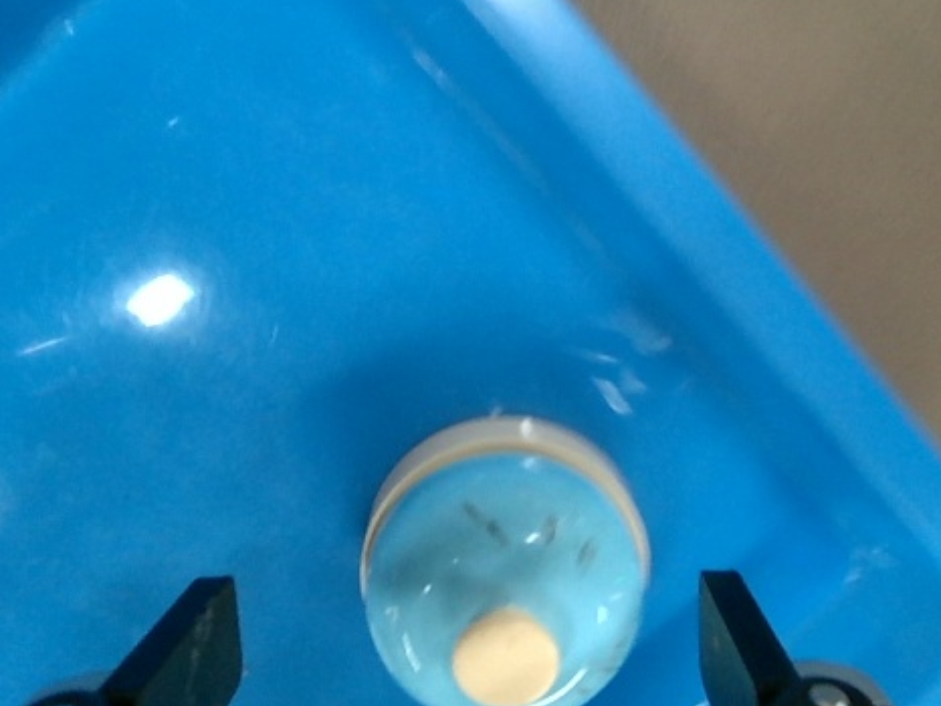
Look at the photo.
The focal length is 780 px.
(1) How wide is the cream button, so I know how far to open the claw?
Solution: 0.8 in
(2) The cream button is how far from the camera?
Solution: 6.0 in
